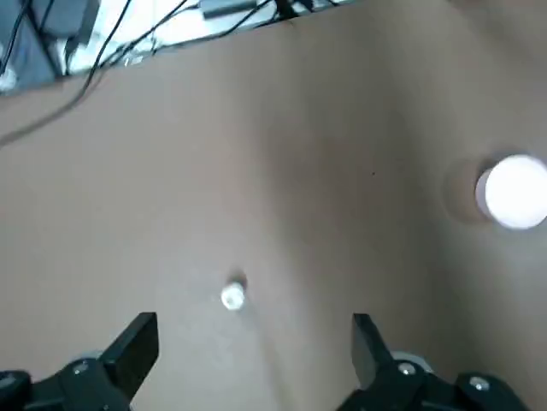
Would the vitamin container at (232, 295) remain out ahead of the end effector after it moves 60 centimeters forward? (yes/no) No.
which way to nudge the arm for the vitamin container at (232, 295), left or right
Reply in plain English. I'm going with left.
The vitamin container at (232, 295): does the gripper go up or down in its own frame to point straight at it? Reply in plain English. Shift down.
